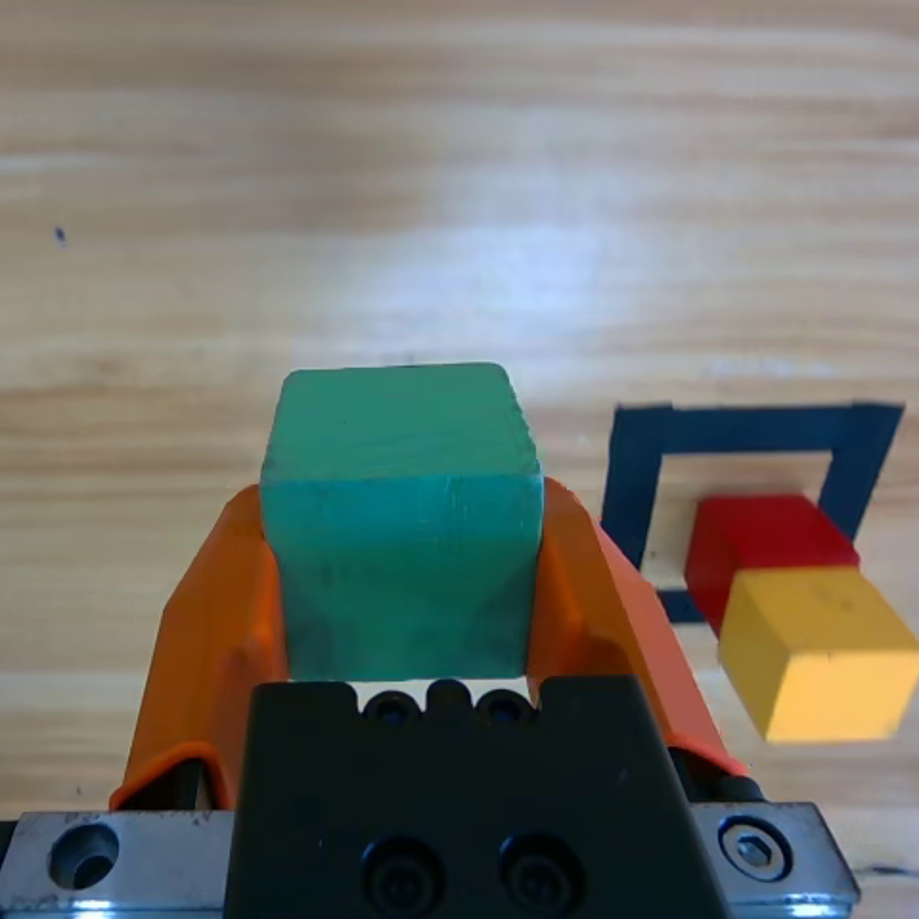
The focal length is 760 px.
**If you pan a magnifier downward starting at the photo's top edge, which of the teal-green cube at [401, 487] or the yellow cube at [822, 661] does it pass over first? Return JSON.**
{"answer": "the teal-green cube"}

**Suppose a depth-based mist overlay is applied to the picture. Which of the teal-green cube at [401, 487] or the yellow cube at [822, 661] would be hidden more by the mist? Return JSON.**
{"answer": "the yellow cube"}

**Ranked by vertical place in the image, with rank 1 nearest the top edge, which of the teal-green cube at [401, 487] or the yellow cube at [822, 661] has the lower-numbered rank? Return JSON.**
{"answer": "the teal-green cube"}

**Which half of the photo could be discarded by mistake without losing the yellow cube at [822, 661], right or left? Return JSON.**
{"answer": "left"}

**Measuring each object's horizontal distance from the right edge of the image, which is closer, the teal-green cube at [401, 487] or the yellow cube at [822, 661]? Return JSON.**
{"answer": "the yellow cube"}

